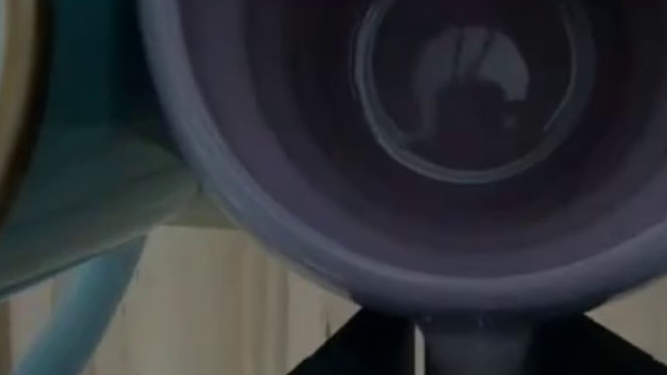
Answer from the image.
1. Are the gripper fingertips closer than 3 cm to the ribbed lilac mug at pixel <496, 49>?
No
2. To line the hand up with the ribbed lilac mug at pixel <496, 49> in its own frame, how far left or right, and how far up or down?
Right by 0.7 cm and up by 4.2 cm
